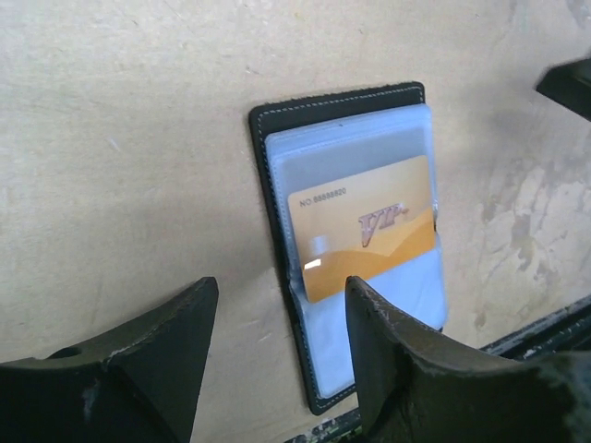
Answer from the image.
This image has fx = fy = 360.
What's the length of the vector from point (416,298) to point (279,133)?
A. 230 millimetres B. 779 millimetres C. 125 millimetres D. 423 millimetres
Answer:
C
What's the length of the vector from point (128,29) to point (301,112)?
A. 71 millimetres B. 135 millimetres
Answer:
A
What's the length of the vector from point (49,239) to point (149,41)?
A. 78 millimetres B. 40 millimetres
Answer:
A
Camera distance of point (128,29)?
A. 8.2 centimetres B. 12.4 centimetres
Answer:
B
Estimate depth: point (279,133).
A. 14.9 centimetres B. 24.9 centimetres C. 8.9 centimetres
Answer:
A
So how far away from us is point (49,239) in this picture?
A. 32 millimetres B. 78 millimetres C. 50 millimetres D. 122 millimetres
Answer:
D
